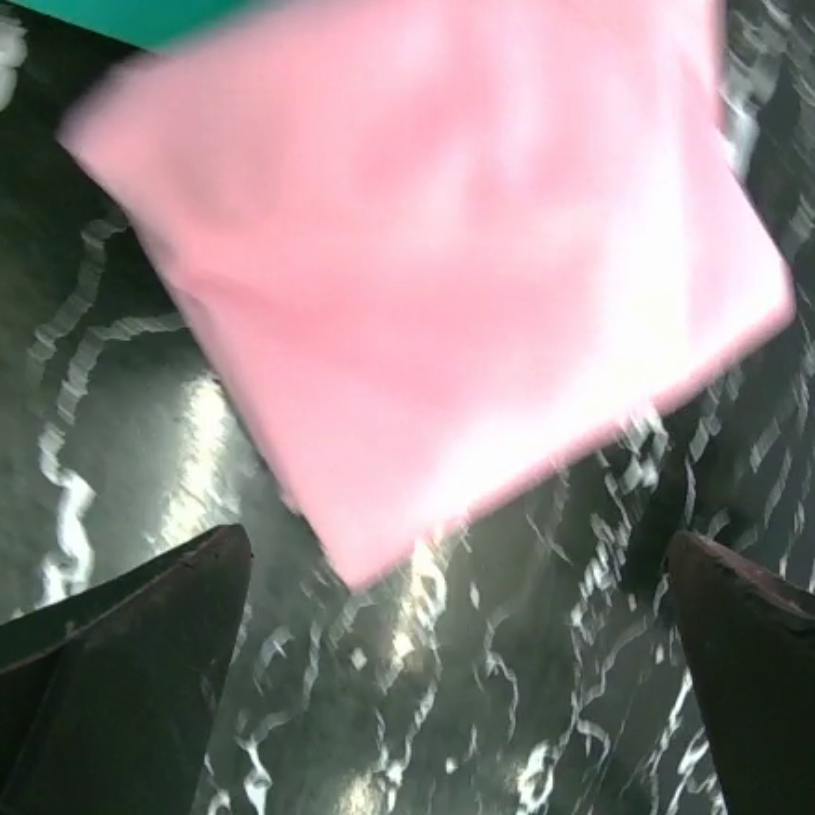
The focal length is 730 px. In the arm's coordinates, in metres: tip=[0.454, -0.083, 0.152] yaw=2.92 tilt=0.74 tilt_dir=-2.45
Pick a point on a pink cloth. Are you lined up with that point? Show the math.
Pink cloth: at (453, 233)
Going straight down, the gripper lands at: (307, 429)
Gap right in the picture ≈ 0.045 m
Gap up in the picture ≈ 0.061 m
Picture right, in the arm's axes = (cos(yaw), sin(yaw)) = (cos(2.92), sin(2.92)) = (-0.976, 0.220)
Picture up, in the arm's axes = (-sin(yaw), cos(yaw)) = (-0.220, -0.976)
Move = gap right × picture right + gap up × picture up = 0.045 × (-0.976, 0.220) + 0.061 × (-0.220, -0.976) = (-0.057, -0.050) m
Target = tip + move = (0.454, -0.083) + (-0.057, -0.050) = (0.397, -0.133) m
Distance to move = √((-0.057)² + (-0.050)²) = 0.076 m
Lined up (within 0.02 m)? 0.076 ≥ 0.02, so no
